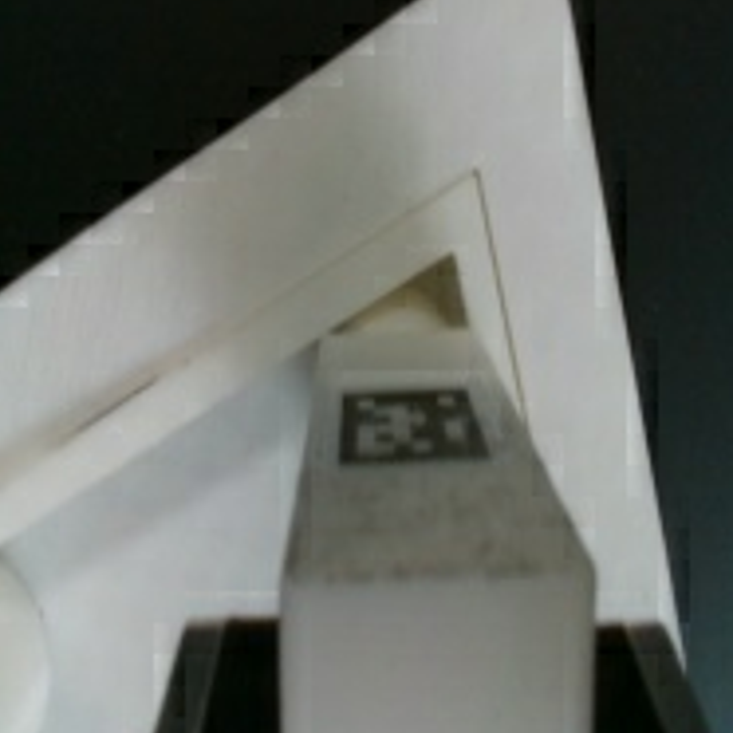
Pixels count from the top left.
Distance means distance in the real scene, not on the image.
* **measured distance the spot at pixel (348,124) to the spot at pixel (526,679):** 2.8 inches
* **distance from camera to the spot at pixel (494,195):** 4.6 inches
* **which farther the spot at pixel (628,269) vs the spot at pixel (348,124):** the spot at pixel (628,269)
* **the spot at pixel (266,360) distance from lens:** 4.9 inches
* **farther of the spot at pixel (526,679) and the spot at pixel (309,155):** the spot at pixel (309,155)
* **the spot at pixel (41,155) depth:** 5.9 inches
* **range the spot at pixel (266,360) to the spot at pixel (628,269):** 3.3 inches
